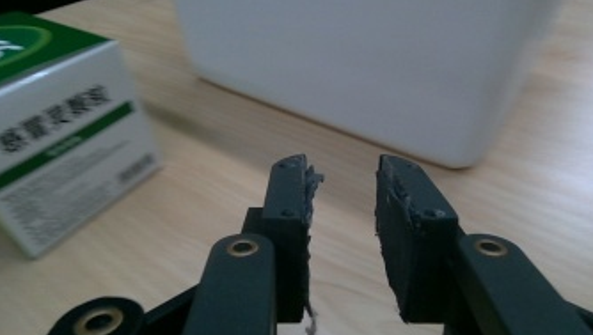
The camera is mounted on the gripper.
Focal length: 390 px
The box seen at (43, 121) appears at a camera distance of 16cm.
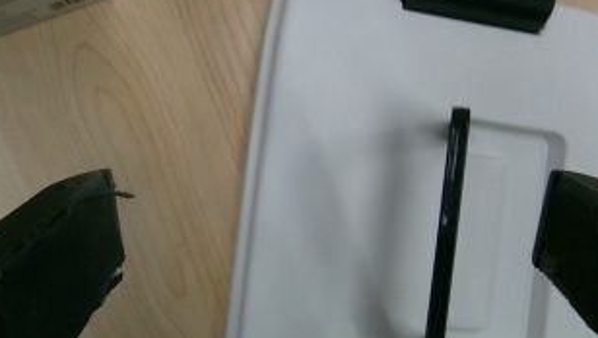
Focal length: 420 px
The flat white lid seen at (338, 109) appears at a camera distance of 18cm.
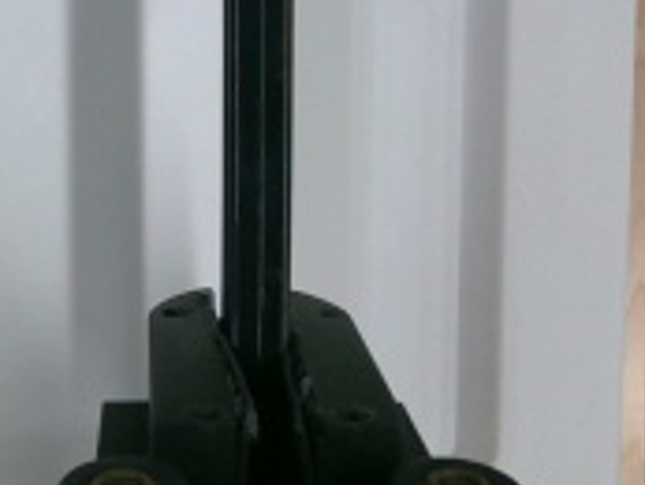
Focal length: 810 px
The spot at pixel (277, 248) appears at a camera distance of 10cm.
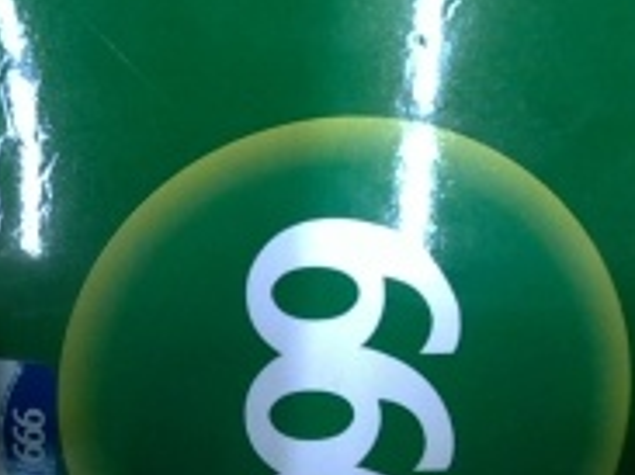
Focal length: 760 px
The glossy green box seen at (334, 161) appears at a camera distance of 7cm.
